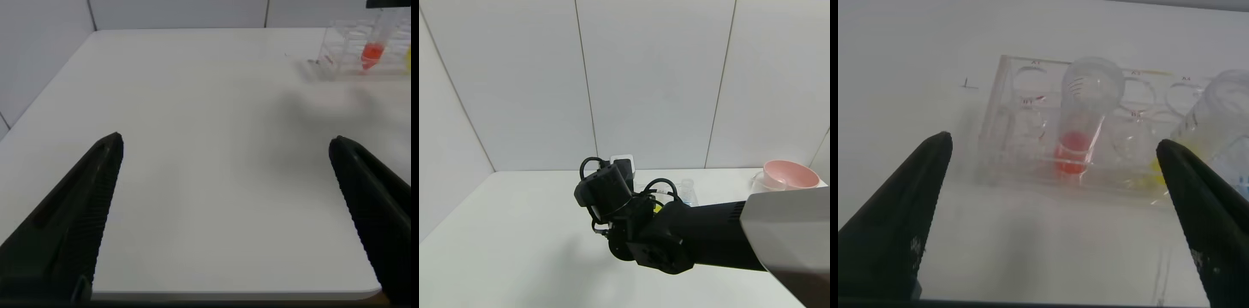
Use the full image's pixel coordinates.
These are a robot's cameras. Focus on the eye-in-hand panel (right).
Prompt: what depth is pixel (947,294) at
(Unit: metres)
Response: roughly 0.203 m

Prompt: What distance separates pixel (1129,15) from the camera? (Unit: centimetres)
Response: roughly 33.9 cm

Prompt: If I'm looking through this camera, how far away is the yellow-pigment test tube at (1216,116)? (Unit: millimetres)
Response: roughly 144 mm

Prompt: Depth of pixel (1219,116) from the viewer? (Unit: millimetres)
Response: roughly 143 mm

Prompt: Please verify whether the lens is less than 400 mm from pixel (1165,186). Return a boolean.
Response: true

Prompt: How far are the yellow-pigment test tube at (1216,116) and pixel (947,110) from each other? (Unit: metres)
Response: roughly 0.228 m

